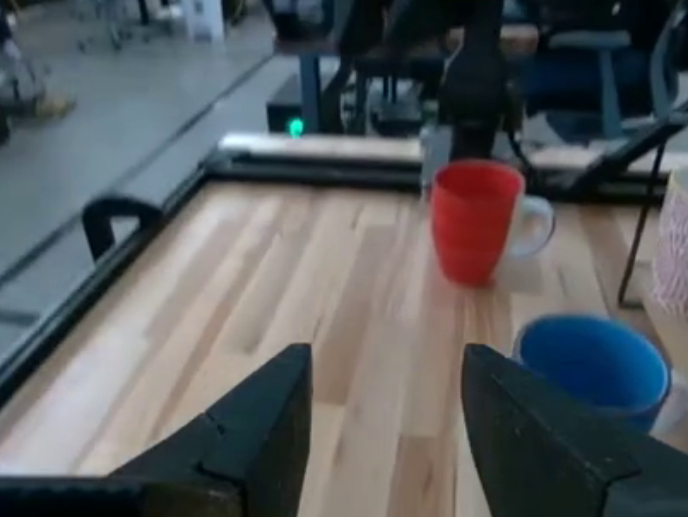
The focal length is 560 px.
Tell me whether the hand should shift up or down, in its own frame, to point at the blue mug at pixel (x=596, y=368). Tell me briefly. Shift down.
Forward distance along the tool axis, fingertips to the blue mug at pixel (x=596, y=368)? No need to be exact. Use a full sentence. Moving straight along its axis, the tool tip reaches the level of the blue mug at pixel (x=596, y=368) after 23 centimetres.
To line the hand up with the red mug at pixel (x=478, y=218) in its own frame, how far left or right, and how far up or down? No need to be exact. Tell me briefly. It's 11 centimetres right and 7 centimetres down.
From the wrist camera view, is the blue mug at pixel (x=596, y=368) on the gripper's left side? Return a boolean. false
